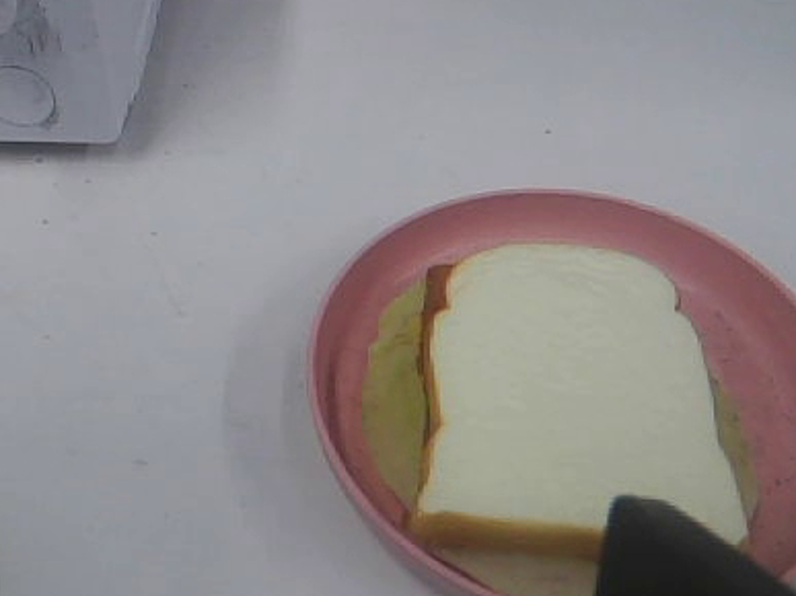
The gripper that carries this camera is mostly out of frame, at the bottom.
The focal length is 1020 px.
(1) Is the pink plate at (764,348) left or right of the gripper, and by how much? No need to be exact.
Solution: 20 centimetres to the right
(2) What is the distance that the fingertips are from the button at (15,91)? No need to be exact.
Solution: Roughly 43 centimetres
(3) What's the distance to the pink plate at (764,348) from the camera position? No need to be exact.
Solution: Roughly 43 centimetres
